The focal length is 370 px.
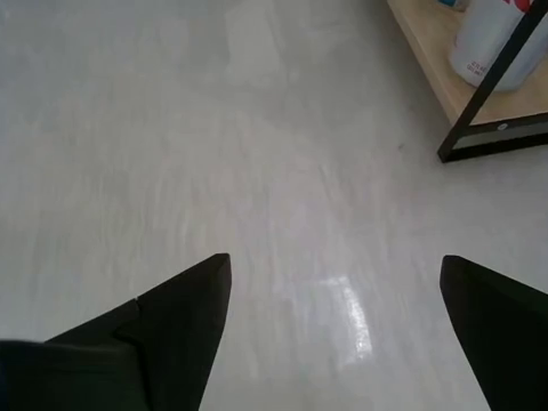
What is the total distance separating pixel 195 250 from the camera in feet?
0.895

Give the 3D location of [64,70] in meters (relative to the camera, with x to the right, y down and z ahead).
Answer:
(-0.193, -0.125, 0.356)

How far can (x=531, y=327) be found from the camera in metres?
0.066

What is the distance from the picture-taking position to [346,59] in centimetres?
35.9

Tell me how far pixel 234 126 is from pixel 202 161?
0.044 meters

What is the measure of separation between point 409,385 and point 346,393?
4.1 cm

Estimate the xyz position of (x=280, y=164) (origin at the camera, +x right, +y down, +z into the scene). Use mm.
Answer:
(6, -33, 305)

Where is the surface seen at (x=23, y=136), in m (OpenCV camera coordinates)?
(-0.208, -0.058, 0.322)

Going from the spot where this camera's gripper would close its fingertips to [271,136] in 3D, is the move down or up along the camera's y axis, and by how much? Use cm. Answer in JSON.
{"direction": "up", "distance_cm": 7.8}

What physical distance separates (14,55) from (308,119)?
28.4 centimetres

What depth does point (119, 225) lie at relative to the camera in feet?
0.930

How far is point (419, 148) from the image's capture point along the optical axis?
31.1 centimetres

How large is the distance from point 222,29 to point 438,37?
21.1 cm

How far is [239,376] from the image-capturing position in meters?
0.233

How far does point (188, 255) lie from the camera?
0.272m

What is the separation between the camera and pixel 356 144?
31.4cm

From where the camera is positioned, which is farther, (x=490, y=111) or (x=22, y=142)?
(x=22, y=142)

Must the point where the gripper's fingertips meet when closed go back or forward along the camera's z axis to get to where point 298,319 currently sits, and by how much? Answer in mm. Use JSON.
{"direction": "forward", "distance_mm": 141}

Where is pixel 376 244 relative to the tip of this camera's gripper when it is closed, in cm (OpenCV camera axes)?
(5.8, 1.1, 16.4)

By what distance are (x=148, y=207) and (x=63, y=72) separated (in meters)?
0.171

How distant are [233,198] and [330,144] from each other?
0.312ft

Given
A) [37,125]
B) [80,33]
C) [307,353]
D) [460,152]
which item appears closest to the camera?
[307,353]

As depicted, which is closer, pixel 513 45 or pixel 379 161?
pixel 513 45

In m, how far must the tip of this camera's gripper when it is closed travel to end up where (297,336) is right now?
0.152

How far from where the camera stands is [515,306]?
0.070 metres

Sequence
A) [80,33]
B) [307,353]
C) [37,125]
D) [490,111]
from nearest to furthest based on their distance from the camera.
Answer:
[307,353]
[490,111]
[37,125]
[80,33]

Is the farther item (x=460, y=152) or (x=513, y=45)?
(x=460, y=152)
